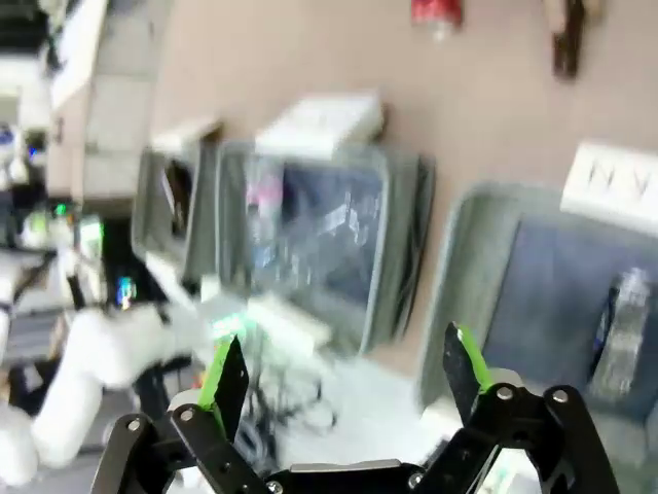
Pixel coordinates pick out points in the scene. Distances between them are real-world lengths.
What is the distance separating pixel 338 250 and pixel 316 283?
2.34 inches

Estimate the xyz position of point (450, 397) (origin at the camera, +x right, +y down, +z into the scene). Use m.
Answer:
(0.123, 0.151, 0.360)

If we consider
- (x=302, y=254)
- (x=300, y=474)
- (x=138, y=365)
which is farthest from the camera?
(x=138, y=365)

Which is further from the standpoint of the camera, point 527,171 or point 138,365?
point 138,365

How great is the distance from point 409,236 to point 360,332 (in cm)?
14.9

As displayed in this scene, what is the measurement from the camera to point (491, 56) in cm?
33.9

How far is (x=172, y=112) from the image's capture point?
755mm

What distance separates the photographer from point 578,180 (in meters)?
0.252

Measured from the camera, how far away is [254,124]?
0.595 metres

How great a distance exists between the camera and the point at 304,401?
71.1 cm

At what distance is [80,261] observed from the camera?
1.421 metres

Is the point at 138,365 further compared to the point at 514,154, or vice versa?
the point at 138,365

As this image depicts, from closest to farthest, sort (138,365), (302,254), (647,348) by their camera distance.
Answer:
(647,348), (302,254), (138,365)

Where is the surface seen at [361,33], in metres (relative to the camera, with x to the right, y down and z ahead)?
(0.037, -0.298, 0.445)

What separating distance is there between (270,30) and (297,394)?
68.7 centimetres

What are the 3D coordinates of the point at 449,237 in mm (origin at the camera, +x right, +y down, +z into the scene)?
(94, -13, 294)

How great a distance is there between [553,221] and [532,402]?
0.923 ft

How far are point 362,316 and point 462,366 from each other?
351mm

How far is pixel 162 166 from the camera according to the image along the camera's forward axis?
0.695 m

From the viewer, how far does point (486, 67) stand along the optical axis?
0.344m

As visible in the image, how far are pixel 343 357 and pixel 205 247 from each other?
279mm

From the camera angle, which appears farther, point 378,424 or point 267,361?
point 267,361

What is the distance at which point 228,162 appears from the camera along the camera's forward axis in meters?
0.496
